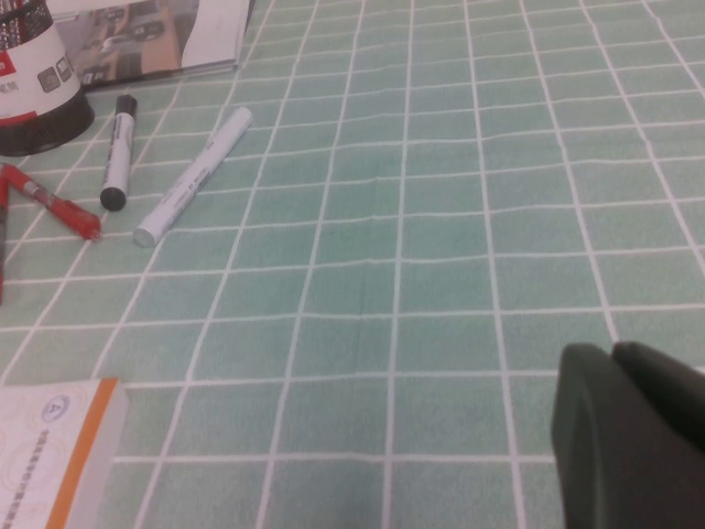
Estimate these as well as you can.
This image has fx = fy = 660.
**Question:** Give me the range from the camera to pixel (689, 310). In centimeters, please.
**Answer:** 29.1 cm

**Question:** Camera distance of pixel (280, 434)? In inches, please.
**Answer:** 10.8 in

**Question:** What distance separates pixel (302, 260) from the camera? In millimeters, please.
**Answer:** 363 mm

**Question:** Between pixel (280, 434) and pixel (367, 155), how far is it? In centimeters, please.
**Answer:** 22.0 cm

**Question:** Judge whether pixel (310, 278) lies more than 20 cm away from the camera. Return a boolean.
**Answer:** true

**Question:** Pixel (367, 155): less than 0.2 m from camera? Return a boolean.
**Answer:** false

